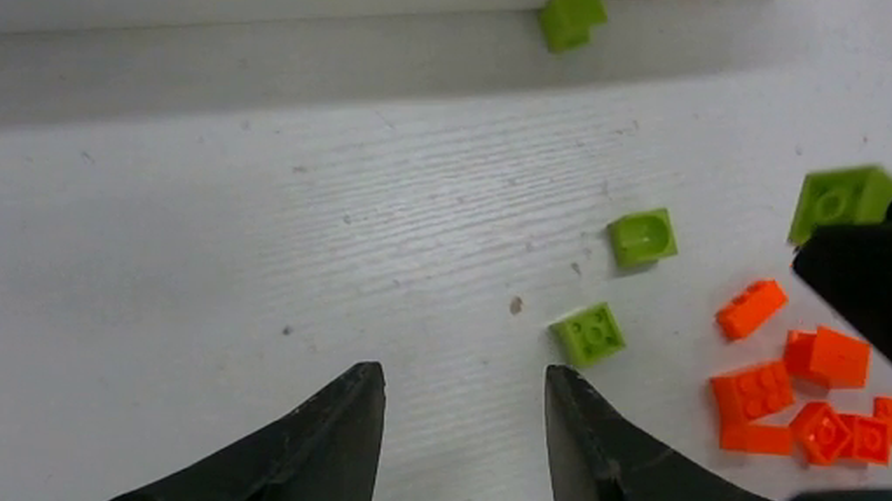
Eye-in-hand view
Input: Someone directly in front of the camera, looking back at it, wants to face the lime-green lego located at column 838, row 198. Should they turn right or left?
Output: left
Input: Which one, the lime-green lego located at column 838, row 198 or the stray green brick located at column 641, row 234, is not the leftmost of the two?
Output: the lime-green lego
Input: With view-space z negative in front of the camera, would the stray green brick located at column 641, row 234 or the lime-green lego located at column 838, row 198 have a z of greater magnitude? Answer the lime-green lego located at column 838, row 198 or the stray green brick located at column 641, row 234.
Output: the stray green brick
